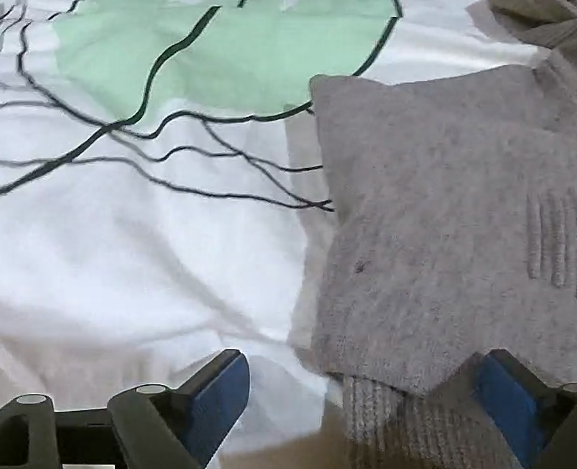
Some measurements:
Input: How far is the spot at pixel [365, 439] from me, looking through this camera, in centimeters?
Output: 13.0
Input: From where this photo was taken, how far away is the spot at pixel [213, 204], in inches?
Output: 8.0
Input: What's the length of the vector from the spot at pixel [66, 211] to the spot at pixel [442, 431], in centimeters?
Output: 15.7
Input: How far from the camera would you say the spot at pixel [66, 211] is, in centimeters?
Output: 20.2
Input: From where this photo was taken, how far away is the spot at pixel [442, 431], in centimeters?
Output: 12.9
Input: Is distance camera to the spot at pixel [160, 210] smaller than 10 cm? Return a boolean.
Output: false
